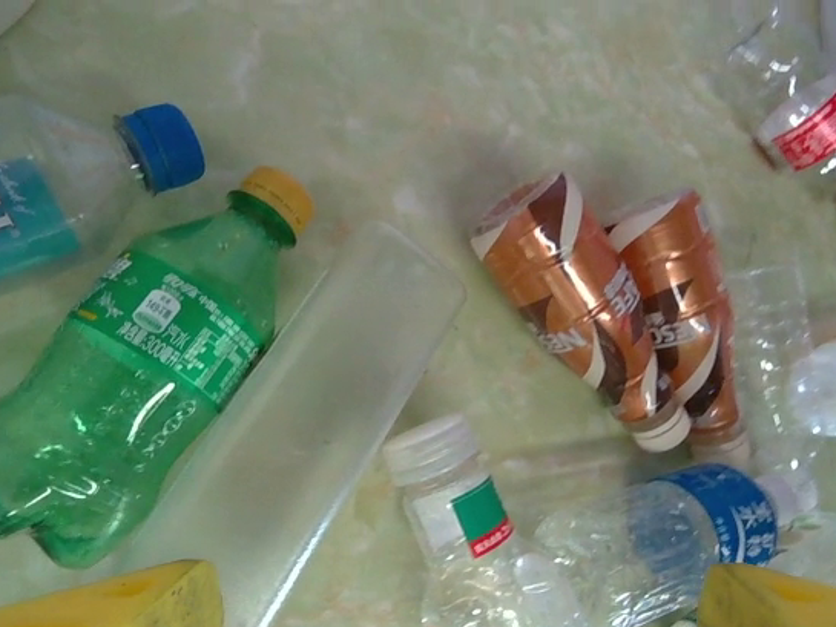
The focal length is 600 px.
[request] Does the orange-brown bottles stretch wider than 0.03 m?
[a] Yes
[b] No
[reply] [a] Yes
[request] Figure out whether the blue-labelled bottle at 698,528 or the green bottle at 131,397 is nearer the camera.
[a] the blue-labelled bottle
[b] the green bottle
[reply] [b] the green bottle
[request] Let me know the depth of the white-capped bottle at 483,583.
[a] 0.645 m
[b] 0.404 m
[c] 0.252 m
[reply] [c] 0.252 m
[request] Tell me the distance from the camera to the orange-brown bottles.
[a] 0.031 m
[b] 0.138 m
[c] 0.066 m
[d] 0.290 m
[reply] [d] 0.290 m
